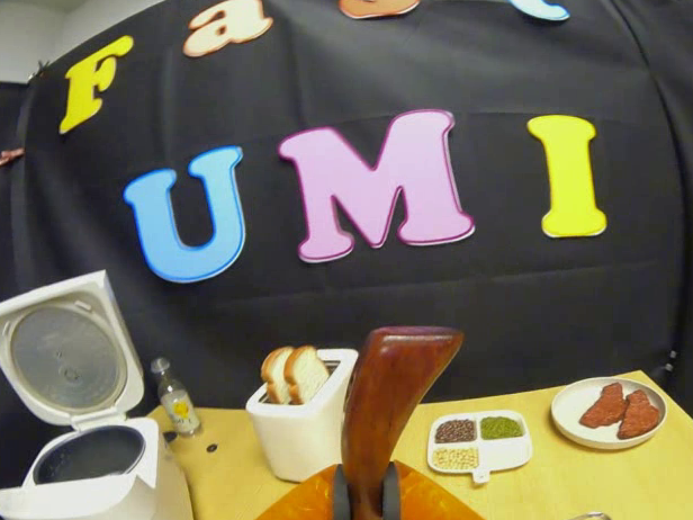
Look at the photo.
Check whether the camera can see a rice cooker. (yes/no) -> Yes.
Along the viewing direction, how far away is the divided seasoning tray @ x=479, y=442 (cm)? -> 45.4 centimeters.
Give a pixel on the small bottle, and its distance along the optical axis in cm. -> x=174, y=397, 60.6 centimeters
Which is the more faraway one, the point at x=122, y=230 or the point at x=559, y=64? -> The point at x=122, y=230.
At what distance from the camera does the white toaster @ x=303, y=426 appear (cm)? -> 41.7 centimeters.
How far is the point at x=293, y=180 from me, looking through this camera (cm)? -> 73.9 centimeters.
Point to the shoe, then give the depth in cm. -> I can't spot any shoe.
